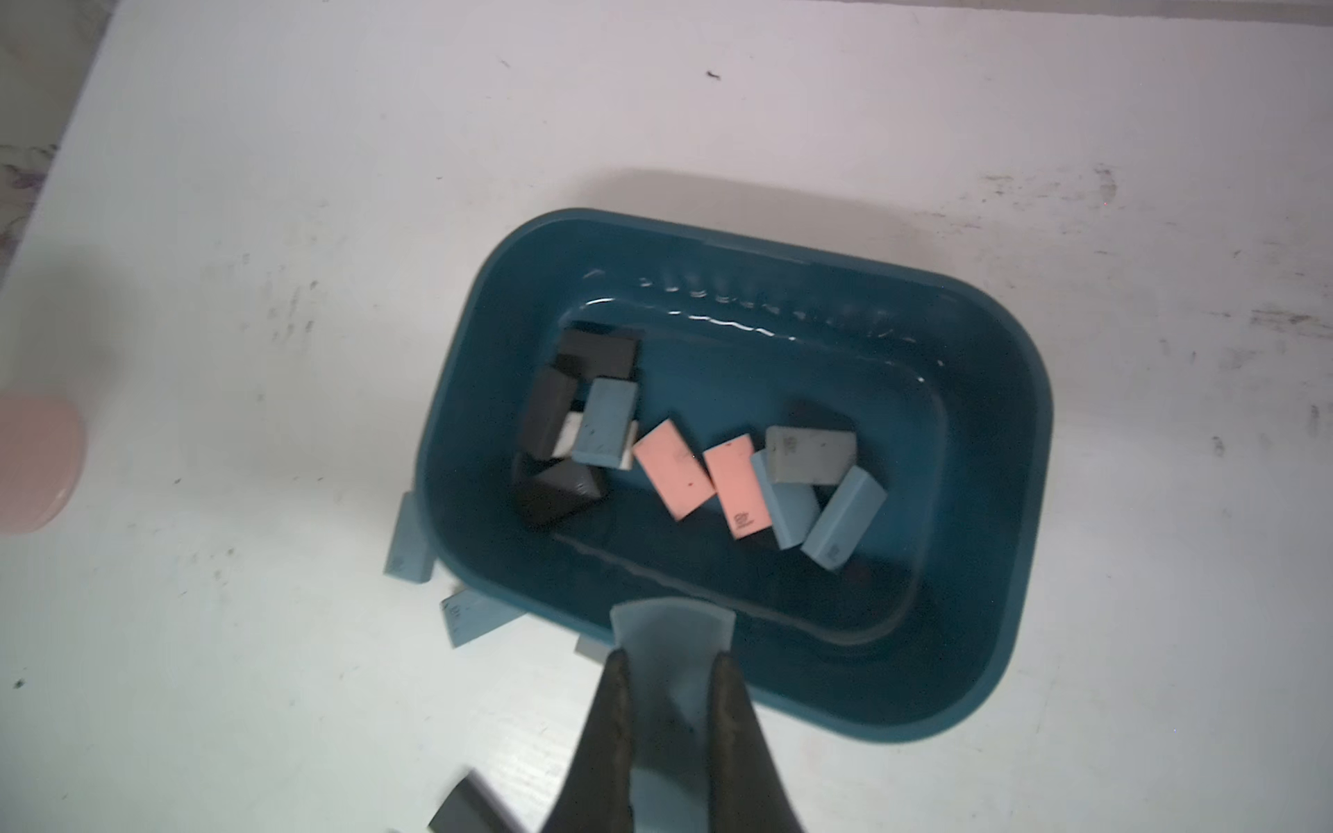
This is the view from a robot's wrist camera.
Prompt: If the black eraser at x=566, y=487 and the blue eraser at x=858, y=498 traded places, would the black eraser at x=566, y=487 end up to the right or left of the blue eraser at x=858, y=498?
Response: right

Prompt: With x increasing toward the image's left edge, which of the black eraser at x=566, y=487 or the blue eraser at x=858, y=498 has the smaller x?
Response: the blue eraser

